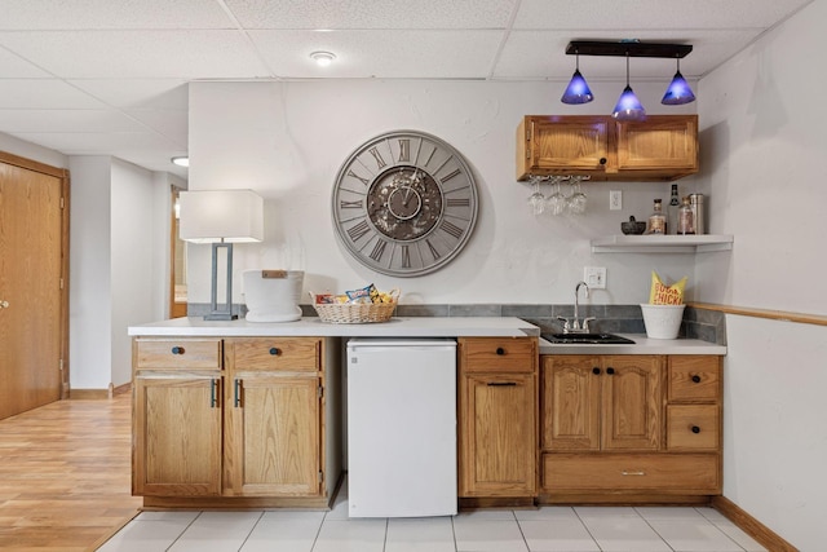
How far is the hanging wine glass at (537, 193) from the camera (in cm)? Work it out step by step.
Opposite edges: (533, 178), (540, 214)
Actual size ≈ 20.8 cm
Size in the image = √((540 − 533)² + (214 − 178)²) = 37 px
Focal length ≈ 510 px
Depth = focal length × actual size ÷ size in the image = 510 × 20.8 ÷ 37 = 286.7 cm
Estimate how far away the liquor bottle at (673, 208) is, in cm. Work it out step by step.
Opposite edges: (676, 182), (670, 234)
Actual size ≈ 29.9 cm
Size in the image = √((676 − 670)² + (234 − 182)²) = 52 px
Depth = focal length × actual size ÷ size in the image = 510 × 29.9 ÷ 52 = 293.2 cm
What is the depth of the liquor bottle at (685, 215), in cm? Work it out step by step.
Opposite edges: (686, 196), (686, 235)
Actual size ≈ 20.7 cm
Size in the image = 235 − 196 = 39 px
Depth = focal length × actual size ÷ size in the image = 510 × 20.7 ÷ 39 = 270.7 cm
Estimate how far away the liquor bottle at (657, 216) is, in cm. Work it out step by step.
Opposite edges: (657, 198), (656, 234)
Actual size ≈ 19.6 cm
Size in the image = √((657 − 656)² + (234 − 198)²) = 36 px
Depth = focal length × actual size ÷ size in the image = 510 × 19.6 ÷ 36 = 277.7 cm
